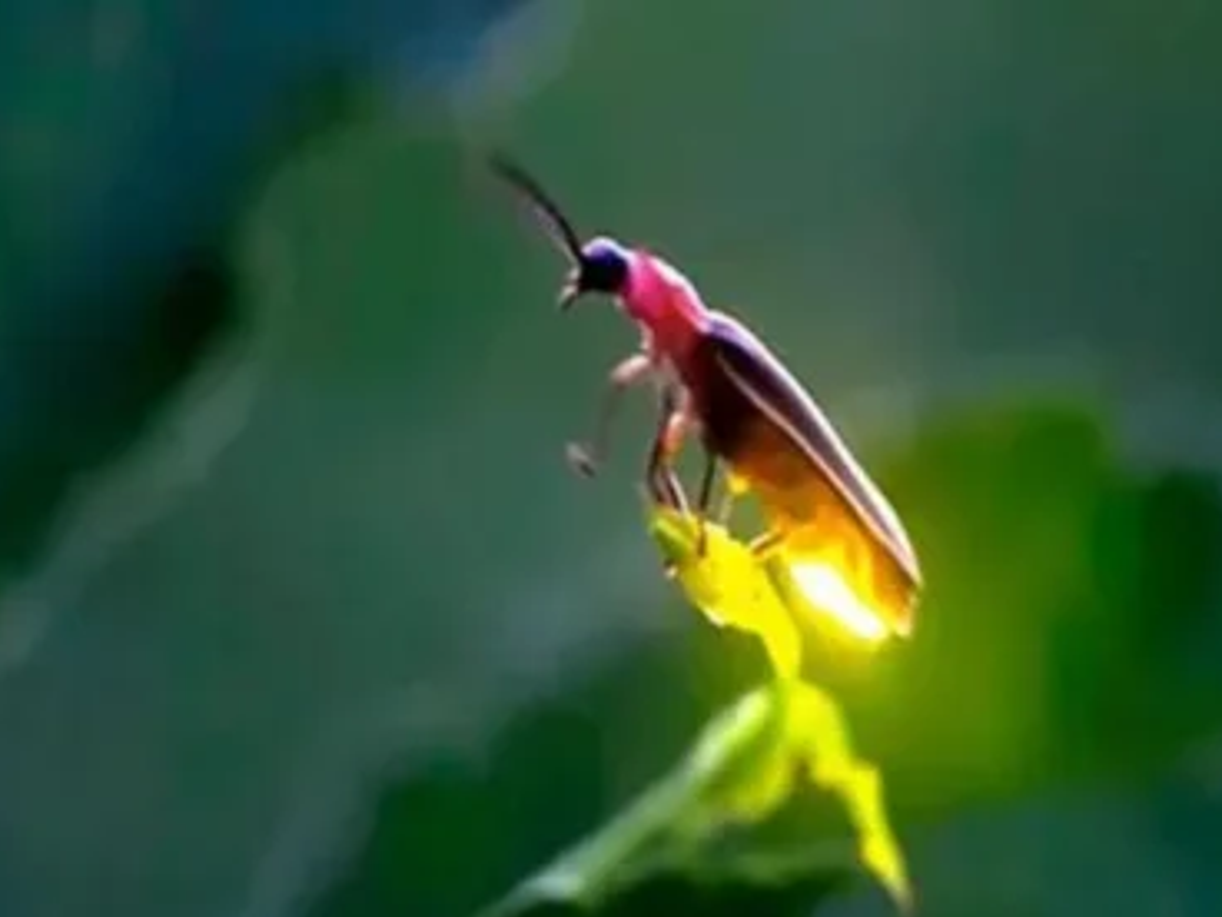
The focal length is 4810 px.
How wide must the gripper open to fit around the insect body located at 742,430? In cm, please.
0.4 cm
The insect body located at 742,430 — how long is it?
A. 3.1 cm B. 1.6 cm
B.
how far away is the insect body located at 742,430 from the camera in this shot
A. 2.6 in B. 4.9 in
B.
